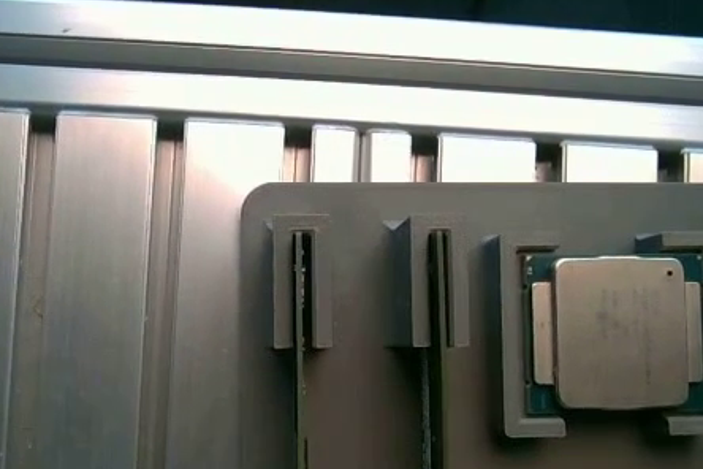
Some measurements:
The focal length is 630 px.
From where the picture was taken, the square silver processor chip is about one hundred seventy-three millimetres away.
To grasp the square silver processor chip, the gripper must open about thirty-seven millimetres.
